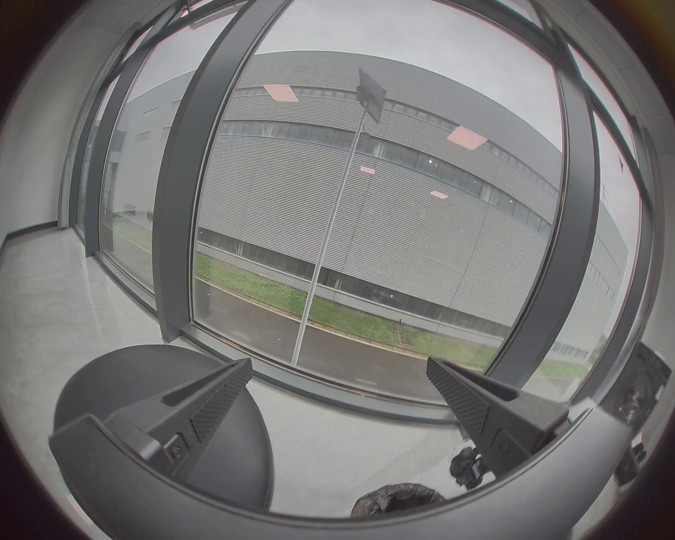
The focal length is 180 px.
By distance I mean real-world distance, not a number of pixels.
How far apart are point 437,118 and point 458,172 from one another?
195 mm

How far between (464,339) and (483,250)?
0.34 m

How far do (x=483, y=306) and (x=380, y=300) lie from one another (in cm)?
39.7

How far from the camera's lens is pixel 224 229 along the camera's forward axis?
24.43 inches

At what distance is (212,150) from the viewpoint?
0.55 metres

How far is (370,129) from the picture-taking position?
1.568 feet

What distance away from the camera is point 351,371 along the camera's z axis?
687 millimetres

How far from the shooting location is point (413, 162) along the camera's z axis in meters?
0.48

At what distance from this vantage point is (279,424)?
505 millimetres

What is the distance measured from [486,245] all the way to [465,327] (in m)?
0.31

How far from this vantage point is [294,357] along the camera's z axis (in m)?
0.70

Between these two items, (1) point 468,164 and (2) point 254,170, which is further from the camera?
(2) point 254,170

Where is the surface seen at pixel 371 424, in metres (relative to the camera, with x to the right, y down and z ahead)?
(0.134, 0.609, 0.589)

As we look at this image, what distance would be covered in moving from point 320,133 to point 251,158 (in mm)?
259

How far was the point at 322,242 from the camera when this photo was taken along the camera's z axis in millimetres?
583

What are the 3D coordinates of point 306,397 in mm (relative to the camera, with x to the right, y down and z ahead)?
(-126, 514, 645)

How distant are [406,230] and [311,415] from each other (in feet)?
2.44

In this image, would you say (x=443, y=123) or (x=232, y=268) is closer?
(x=443, y=123)

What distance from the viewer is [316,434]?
0.51 meters

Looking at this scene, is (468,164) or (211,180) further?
(211,180)

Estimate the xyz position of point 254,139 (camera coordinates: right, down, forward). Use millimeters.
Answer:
(-299, -473, 529)
